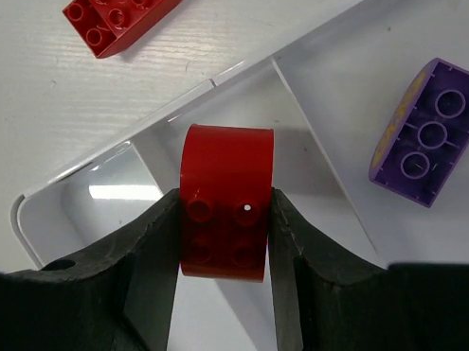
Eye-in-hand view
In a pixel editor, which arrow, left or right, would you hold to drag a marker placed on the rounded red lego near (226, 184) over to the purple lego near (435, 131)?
right
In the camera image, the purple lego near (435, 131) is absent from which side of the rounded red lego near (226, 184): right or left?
left
